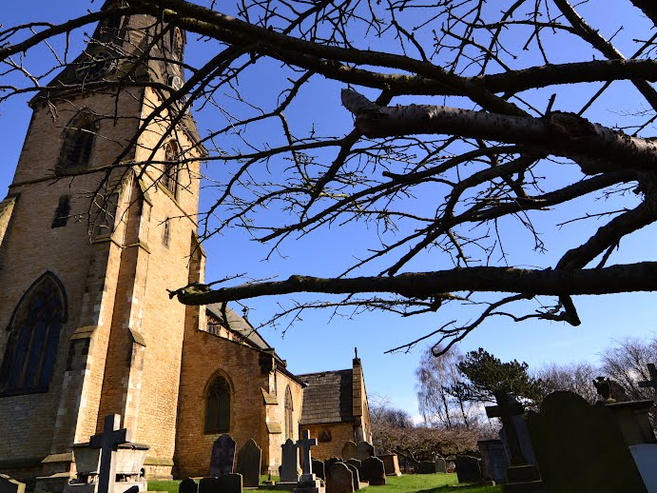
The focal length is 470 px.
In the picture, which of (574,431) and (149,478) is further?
(149,478)

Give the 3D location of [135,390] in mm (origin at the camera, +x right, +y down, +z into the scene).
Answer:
(-5768, 4246, 13958)

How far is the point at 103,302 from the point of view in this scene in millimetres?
14445

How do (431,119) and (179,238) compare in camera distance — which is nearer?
(431,119)

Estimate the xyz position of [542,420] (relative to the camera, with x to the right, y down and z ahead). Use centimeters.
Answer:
(168, 136, 386)

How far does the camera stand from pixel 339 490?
13769 millimetres

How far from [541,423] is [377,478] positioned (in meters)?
15.3

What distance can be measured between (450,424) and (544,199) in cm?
5713

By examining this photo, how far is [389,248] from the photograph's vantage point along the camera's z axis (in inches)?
166

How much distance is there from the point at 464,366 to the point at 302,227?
42.1 metres

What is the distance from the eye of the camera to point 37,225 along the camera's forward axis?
16986mm

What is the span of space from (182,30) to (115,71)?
0.54 m

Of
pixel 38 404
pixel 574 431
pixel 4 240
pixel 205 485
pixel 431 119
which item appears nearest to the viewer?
pixel 431 119

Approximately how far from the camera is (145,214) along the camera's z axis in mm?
16890

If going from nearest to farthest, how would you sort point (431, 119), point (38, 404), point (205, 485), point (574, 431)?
point (431, 119), point (574, 431), point (205, 485), point (38, 404)

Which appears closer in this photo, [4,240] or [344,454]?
[4,240]

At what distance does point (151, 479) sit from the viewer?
47.6ft

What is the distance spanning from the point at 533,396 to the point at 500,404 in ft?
109

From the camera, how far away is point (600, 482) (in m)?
3.54

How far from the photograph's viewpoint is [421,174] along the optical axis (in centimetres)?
345

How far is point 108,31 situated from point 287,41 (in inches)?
65.0

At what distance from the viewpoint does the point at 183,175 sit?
2283cm

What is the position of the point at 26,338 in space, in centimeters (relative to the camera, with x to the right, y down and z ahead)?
(-1004, 301, 1529)
